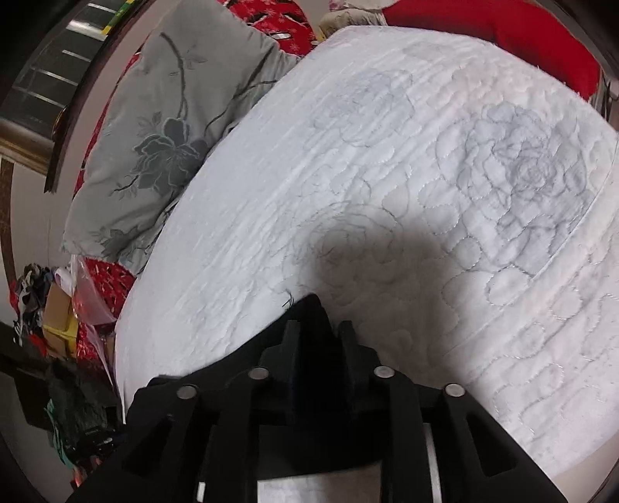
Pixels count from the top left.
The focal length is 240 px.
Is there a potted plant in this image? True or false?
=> false
